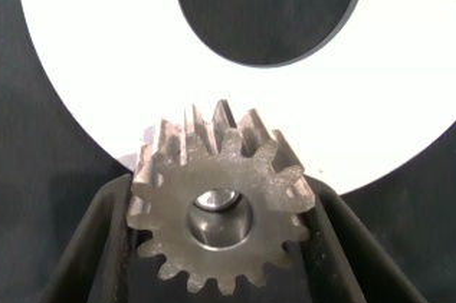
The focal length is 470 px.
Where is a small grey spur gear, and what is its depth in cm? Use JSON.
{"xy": [230, 216], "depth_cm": 11.1}
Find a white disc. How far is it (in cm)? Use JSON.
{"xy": [366, 101], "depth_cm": 13.4}
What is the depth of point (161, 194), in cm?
10.0
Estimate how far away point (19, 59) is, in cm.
14.3
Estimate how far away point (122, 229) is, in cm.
10.1
